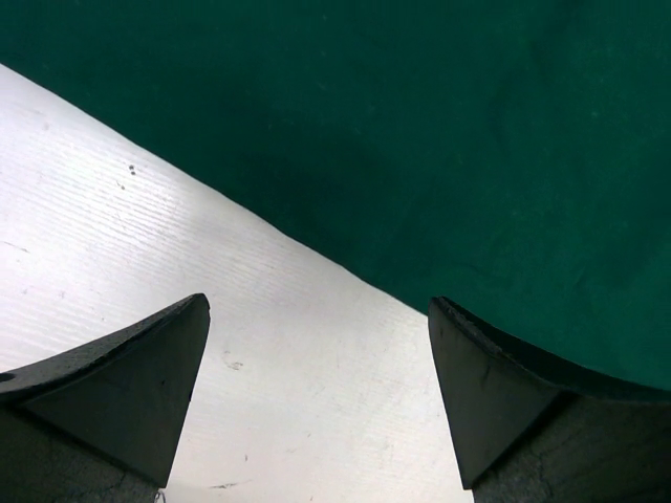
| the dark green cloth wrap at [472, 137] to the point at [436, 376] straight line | 17.5 cm |
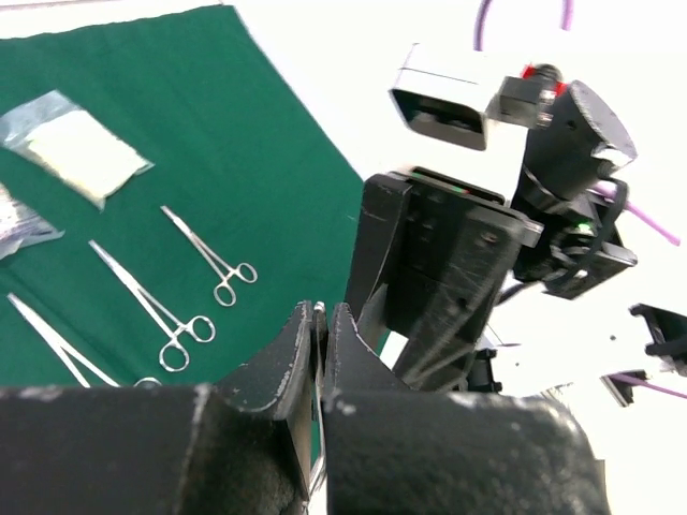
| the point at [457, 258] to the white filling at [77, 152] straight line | 41.6 cm |
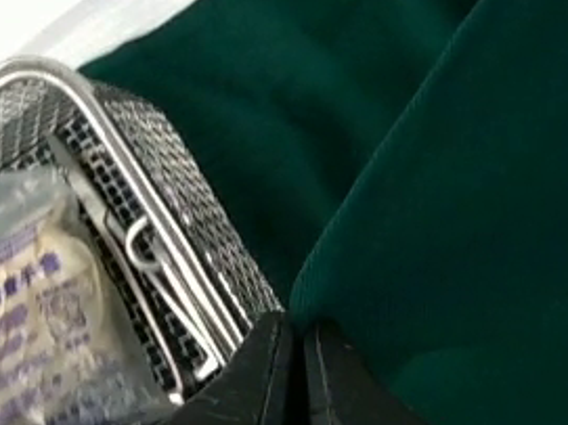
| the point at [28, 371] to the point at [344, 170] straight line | 14.2 cm |
